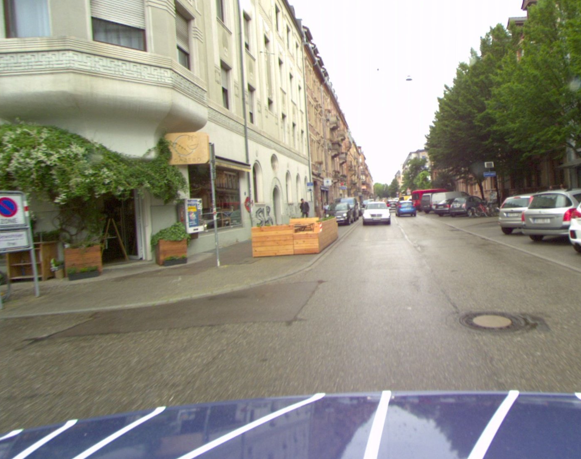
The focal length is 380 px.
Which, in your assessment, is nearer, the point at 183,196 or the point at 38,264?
the point at 38,264

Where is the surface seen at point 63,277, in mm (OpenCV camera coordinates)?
(-4821, 1027, 10183)

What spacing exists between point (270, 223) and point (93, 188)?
37.1ft

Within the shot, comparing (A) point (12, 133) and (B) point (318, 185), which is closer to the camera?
(A) point (12, 133)

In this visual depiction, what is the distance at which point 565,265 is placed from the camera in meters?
7.19

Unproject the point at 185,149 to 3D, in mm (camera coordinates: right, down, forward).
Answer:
(-2666, -2212, 11263)

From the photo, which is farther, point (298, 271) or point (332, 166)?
point (332, 166)

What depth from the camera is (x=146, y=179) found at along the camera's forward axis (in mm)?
10894

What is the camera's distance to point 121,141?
10.8m

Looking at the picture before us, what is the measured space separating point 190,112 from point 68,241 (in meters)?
4.39

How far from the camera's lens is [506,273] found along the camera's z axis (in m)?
7.23

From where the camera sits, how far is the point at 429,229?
1881 centimetres

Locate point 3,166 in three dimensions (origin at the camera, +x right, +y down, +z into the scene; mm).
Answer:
(-5498, -1327, 9276)

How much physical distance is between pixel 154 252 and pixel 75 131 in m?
3.47

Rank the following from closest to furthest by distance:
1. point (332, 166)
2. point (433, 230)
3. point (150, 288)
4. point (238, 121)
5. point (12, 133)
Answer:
1. point (150, 288)
2. point (12, 133)
3. point (238, 121)
4. point (433, 230)
5. point (332, 166)

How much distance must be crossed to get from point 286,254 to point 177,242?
9.39 feet

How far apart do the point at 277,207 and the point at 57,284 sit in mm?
13823

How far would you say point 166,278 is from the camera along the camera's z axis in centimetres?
1017

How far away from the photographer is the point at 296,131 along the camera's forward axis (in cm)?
2865

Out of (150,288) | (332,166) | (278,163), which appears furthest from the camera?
(332,166)

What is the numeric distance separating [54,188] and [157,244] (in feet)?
8.65

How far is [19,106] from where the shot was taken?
9970mm

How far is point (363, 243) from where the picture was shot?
1442 cm
